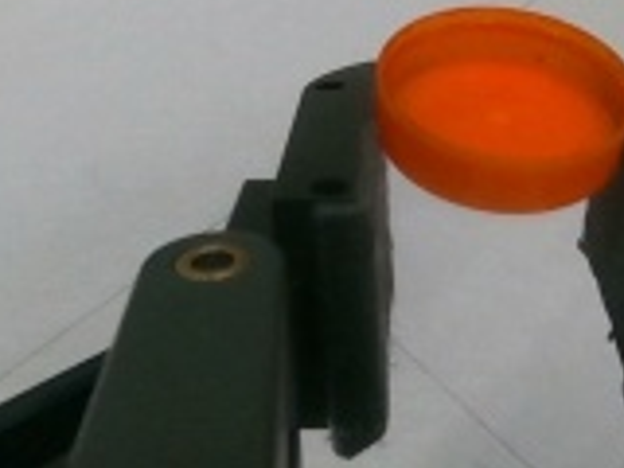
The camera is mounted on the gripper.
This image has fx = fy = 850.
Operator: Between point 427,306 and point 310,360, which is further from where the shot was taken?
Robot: Point 427,306
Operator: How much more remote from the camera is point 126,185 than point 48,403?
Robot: 11.1 cm
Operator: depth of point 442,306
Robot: 16.8 cm
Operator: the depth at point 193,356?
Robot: 6.8 cm
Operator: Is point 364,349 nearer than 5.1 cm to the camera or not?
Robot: No
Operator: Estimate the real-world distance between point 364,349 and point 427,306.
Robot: 8.7 cm
